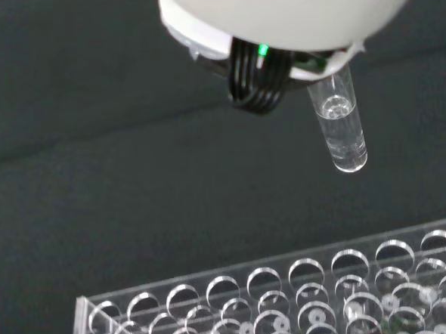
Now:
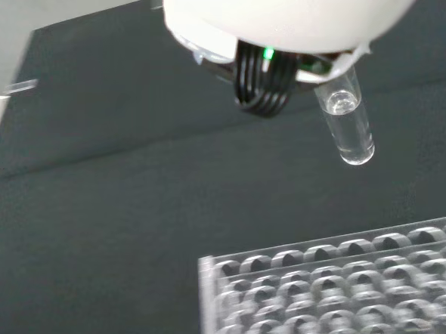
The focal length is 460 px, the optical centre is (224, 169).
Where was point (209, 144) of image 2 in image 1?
[120, 146]
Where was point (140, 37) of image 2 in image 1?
[50, 23]
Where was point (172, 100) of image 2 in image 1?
[81, 95]
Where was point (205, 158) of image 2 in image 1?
[115, 162]
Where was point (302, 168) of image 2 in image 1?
[224, 172]
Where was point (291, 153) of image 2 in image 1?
[212, 155]
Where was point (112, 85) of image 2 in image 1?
[14, 78]
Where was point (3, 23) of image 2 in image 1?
out of view
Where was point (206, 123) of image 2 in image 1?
[118, 121]
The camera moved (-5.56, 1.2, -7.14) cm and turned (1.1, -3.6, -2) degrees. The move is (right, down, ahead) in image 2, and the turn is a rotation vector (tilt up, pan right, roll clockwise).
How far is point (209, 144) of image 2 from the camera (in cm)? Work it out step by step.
Same point in image 1: (120, 146)
Lens distortion: small
Corrected for the turn = (120, 146) rotated by (-1.1, 3.6, 2) degrees = (151, 152)
Shift in x = 151 - 209 = -58 px
Pixels from centre = 151 - 224 = -73 px
Depth = (focal length * move right - pixels from centre * move ahead) / shift = (460 * (-5.56) - (-73) * (-7.14)) / (-58) = (-2557.6 - 521.22) / (-58) = -3078.82 / (-58) = 53.1 cm
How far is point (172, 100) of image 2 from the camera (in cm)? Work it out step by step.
Same point in image 1: (81, 95)
Lens distortion: small
Corrected for the turn = (81, 95) rotated by (-1.1, 3.6, 2) degrees = (115, 101)
Shift in x = 115 - 172 = -57 px
Pixels from centre = 115 - 224 = -109 px
Depth = (focal length * move right - pixels from centre * move ahead) / shift = (460 * (-5.56) - (-109) * (-7.14)) / (-57) = (-2557.6 - 778.26) / (-57) = -3335.86 / (-57) = 58.5 cm
